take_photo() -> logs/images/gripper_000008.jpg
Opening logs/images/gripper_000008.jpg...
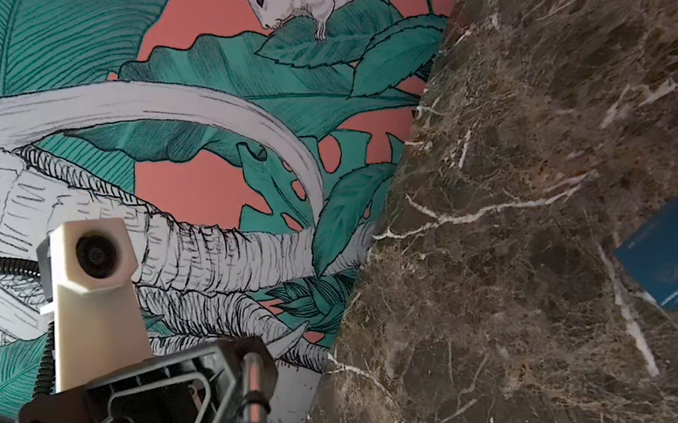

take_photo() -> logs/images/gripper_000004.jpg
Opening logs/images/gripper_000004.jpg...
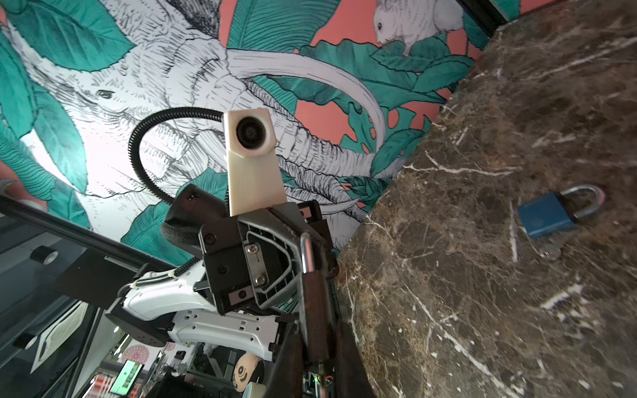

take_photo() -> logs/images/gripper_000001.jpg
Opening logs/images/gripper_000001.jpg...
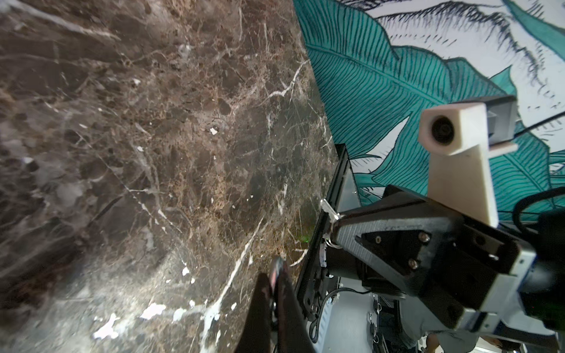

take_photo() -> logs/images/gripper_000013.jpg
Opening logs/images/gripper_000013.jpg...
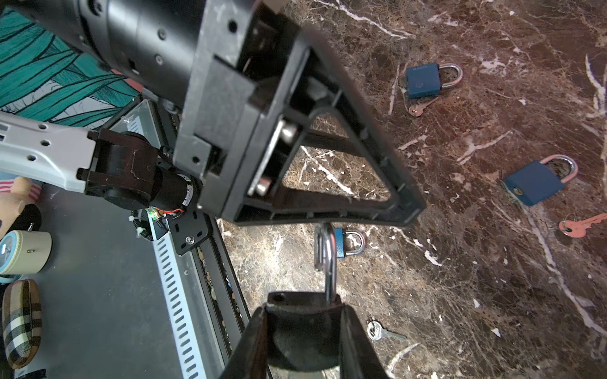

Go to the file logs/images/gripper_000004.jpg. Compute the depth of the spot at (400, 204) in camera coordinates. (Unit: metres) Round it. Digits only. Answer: 0.53
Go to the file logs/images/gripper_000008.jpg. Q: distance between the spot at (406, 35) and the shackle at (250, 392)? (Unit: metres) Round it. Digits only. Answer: 0.64
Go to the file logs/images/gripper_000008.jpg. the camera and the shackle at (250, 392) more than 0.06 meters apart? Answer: Yes.
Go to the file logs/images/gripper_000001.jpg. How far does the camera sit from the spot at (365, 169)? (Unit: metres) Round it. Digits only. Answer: 0.58
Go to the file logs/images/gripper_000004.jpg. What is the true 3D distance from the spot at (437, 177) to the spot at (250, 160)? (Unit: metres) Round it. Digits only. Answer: 0.42
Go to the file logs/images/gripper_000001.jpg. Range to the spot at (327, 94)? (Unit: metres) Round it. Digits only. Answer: 0.51
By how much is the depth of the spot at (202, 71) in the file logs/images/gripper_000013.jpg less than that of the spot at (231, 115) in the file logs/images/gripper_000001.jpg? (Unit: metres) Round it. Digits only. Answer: 0.15
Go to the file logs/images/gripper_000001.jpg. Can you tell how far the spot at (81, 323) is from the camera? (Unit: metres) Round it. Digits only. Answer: 0.11
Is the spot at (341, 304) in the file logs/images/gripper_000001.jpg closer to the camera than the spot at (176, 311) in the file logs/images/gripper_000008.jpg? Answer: Yes.
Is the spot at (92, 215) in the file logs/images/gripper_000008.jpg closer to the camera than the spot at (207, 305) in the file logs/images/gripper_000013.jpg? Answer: No.
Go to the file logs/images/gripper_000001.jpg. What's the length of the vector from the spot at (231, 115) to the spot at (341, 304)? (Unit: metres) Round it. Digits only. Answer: 0.42
